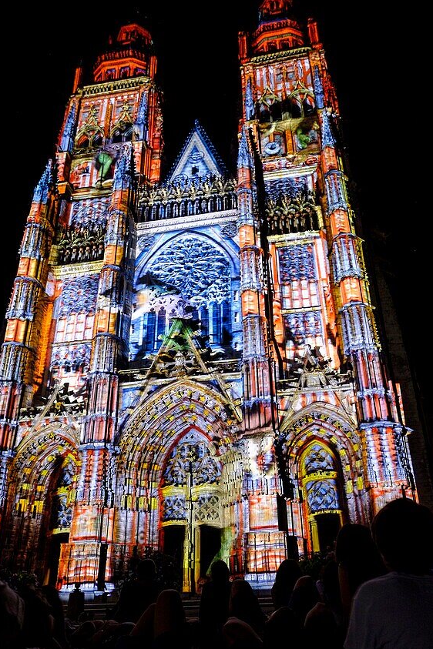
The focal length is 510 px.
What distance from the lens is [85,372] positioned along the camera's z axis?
74.1 ft

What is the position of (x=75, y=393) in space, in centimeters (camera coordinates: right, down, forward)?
(-606, 293, 2184)

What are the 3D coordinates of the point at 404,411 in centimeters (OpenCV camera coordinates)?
(896, 411, 2470)

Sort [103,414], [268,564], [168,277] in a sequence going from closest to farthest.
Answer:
1. [268,564]
2. [103,414]
3. [168,277]

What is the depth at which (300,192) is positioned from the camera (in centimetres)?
2541

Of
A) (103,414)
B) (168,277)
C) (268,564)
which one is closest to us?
(268,564)

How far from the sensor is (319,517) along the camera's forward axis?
1939 centimetres

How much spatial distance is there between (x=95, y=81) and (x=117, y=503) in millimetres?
28717

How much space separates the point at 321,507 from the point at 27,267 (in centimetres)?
1671

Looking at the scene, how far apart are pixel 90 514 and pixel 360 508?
9429 millimetres

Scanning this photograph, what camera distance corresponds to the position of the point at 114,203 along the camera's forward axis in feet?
82.6

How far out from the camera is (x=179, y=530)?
67.2 feet

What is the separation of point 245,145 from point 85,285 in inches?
436

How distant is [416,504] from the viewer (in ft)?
7.31

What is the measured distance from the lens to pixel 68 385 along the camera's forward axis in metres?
22.2

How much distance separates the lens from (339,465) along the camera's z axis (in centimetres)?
1956

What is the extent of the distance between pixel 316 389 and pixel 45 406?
11138 millimetres

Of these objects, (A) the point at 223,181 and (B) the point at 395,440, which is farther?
(A) the point at 223,181

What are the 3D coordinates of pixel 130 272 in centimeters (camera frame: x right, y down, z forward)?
(-419, -257, 2447)

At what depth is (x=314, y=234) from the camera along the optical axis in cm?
2419

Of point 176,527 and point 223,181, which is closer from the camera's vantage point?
point 176,527

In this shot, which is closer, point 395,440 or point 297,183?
point 395,440

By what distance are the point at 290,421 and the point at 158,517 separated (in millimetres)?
6402
